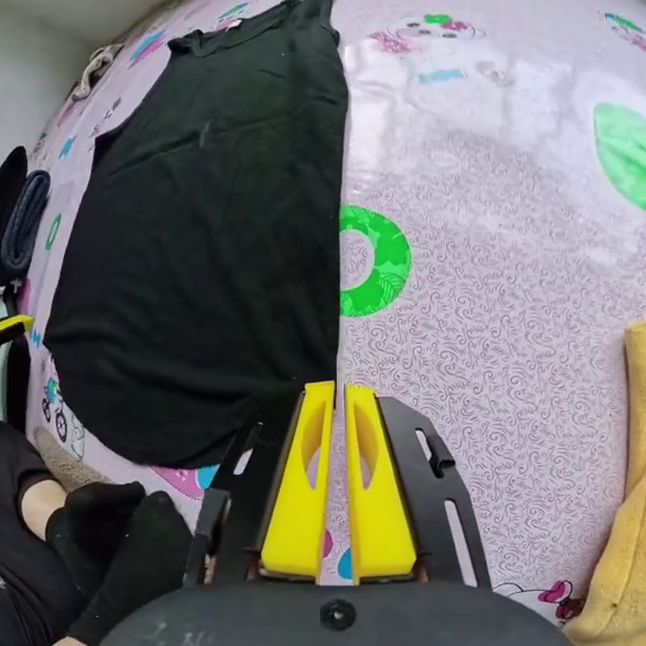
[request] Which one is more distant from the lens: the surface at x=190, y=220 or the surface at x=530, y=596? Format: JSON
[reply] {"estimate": "surface at x=190, y=220"}
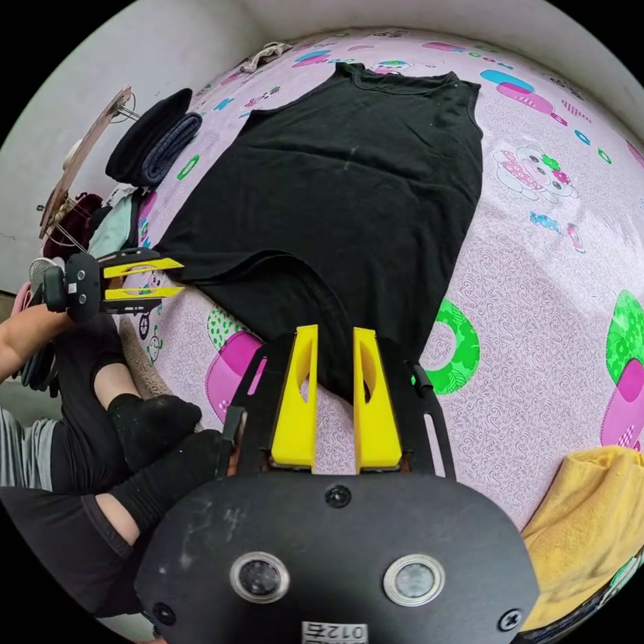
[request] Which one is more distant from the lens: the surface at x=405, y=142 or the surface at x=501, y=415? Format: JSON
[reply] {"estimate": "surface at x=405, y=142"}
